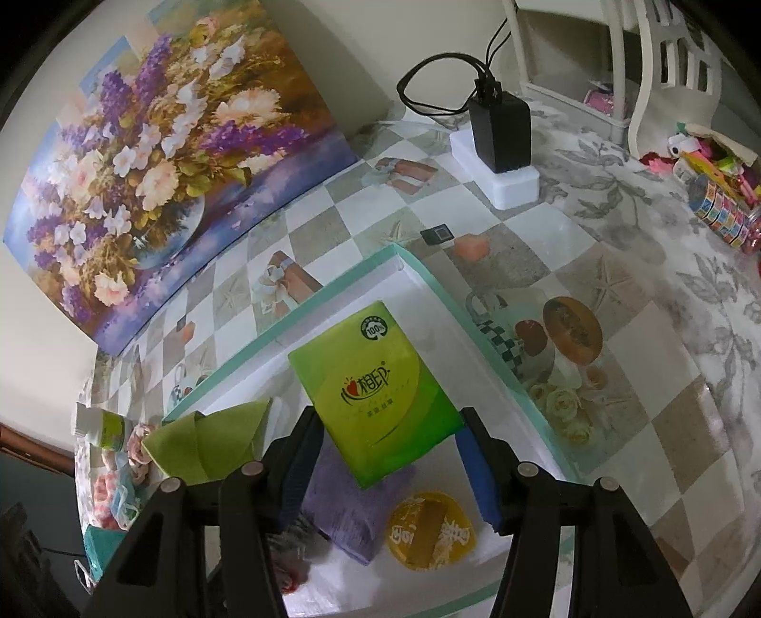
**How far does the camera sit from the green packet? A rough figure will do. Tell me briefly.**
It's 0.11 m away.

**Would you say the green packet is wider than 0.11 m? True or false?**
false

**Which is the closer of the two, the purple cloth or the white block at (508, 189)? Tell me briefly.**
The purple cloth is closer to the camera.

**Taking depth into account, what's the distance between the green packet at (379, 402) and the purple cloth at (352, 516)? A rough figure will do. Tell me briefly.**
About 0.10 m apart.

